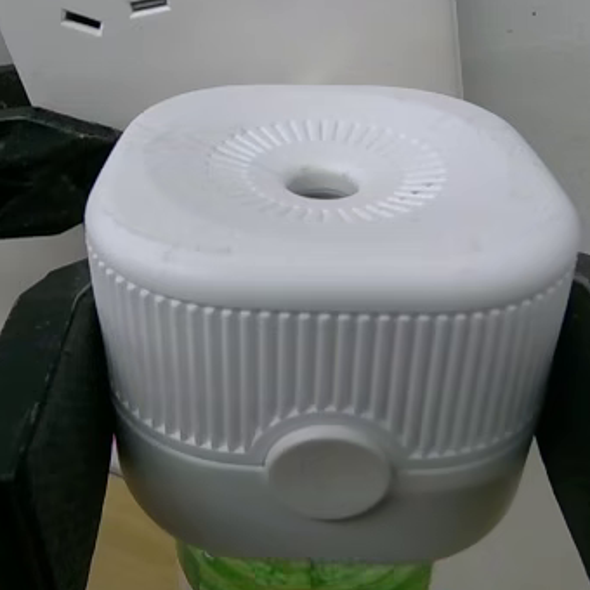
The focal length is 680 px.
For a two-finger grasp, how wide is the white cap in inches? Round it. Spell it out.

two inches

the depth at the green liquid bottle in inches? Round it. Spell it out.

three inches

